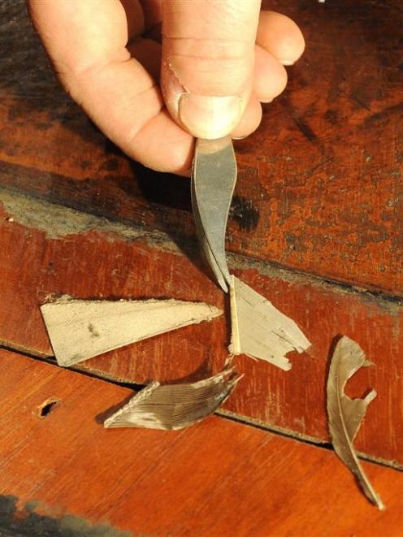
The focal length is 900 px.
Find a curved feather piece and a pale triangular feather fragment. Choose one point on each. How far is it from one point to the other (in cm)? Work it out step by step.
Curved feather piece: at (348, 410), depth ≈ 22.1 cm
Pale triangular feather fragment: at (114, 324), depth ≈ 23.4 cm
Gap across the image ≈ 6.2 cm
Depth gap = 23.4 − 22.1 = 1.3 cm
Straight-line distance = √(gap across the image² + depth gap²) = √(6.2² + 1.3²) = 6.3 cm
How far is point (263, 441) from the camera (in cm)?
22.1
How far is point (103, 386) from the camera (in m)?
0.23
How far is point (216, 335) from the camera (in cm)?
23.3
